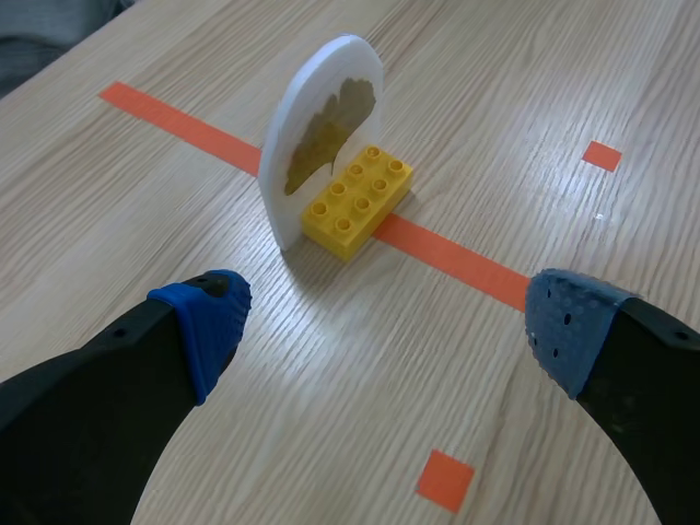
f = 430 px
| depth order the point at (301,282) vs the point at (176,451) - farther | the point at (301,282) |
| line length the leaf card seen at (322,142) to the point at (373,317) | 91 millimeters |
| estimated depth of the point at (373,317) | 222 millimeters |
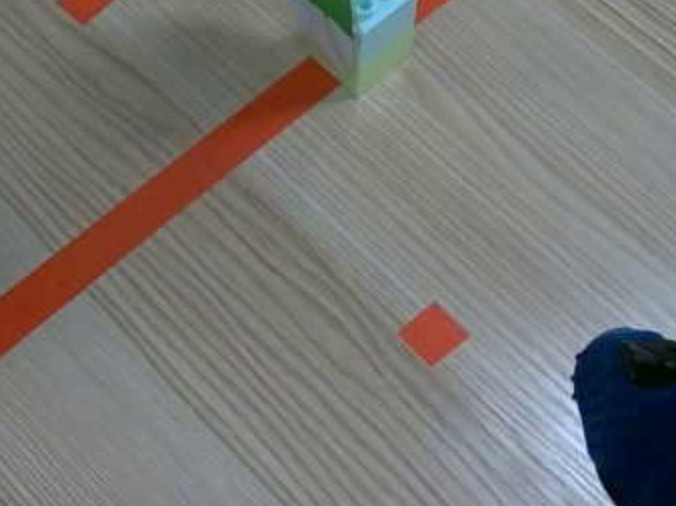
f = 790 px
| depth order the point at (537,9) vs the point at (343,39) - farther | the point at (537,9) |
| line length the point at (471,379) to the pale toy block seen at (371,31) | 139 millimeters |
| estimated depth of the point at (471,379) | 290 millimeters |
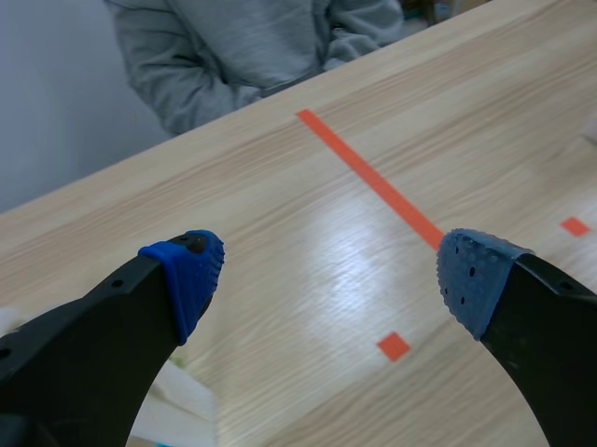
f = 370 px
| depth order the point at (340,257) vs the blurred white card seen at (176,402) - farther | the point at (340,257) |
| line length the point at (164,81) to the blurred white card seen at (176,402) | 521 millimeters |
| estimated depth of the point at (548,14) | 594 millimeters |
